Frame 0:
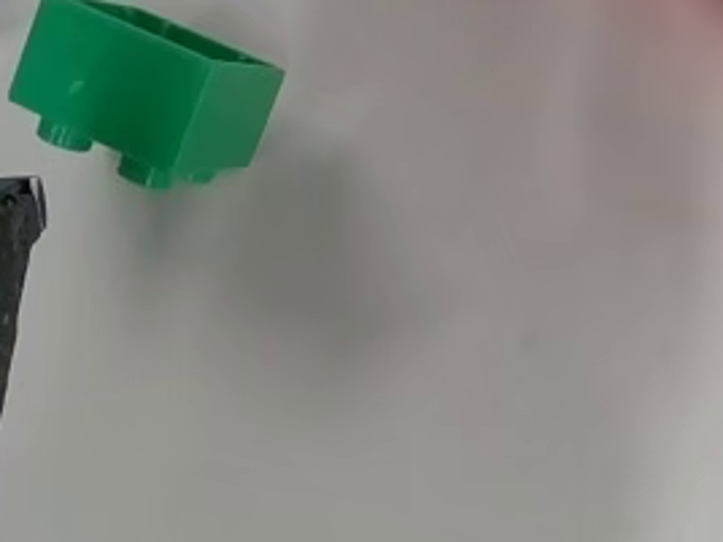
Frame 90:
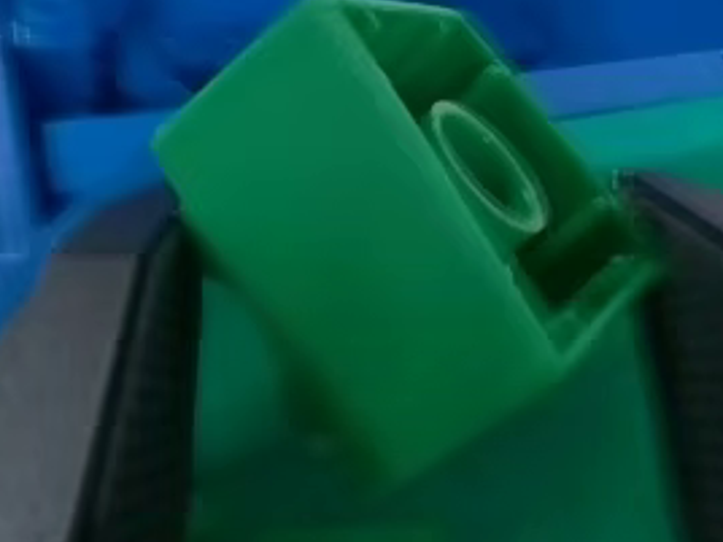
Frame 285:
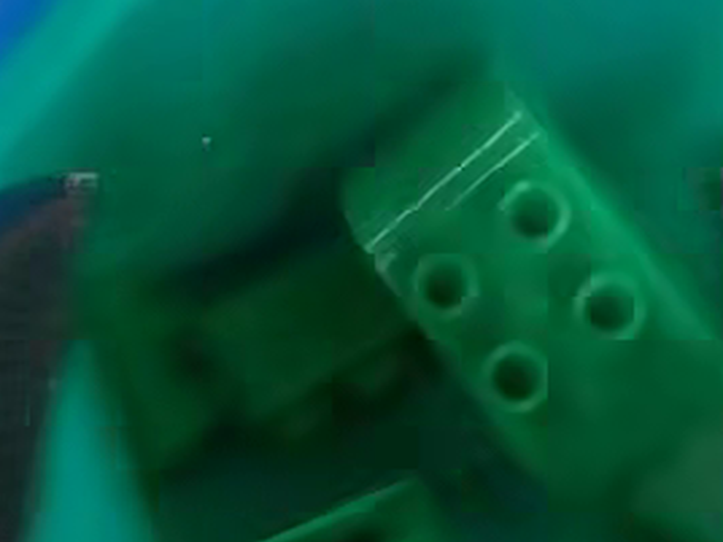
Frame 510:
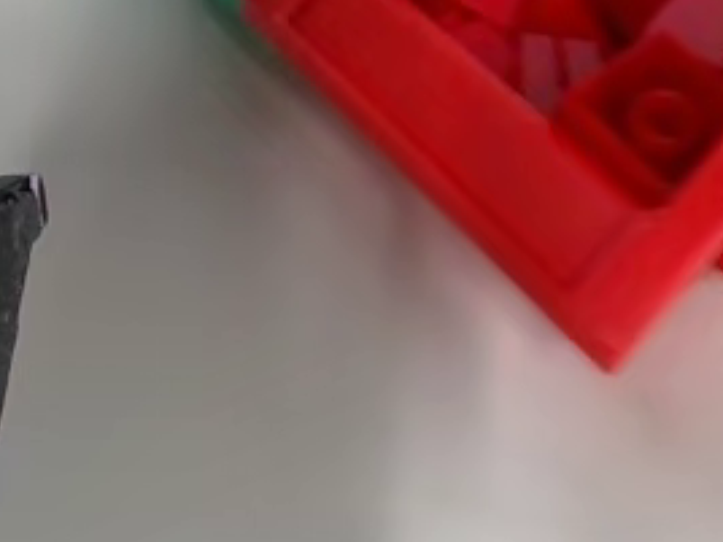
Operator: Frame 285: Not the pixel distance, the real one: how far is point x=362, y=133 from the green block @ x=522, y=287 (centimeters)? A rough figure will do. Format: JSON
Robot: {"value_cm": 3}
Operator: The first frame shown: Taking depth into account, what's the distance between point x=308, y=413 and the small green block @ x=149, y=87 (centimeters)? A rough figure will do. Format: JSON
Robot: {"value_cm": 6}
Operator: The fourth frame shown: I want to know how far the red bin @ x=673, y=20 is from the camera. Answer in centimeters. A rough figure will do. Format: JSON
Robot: {"value_cm": 23}
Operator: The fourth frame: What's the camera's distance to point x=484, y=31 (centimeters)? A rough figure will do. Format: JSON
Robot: {"value_cm": 23}
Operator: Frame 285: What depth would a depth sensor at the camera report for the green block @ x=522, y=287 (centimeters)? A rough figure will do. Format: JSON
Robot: {"value_cm": 15}
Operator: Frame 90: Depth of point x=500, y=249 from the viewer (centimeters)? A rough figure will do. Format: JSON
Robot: {"value_cm": 8}
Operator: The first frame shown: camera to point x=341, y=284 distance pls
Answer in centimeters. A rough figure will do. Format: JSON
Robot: {"value_cm": 18}
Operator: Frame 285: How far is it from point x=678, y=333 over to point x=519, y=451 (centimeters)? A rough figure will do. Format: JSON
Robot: {"value_cm": 3}
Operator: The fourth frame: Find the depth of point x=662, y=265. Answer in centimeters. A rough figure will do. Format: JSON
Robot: {"value_cm": 19}
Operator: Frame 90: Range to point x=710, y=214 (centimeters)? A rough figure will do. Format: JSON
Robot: {"value_cm": 9}
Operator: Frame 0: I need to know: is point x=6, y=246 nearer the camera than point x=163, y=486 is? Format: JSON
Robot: {"value": true}
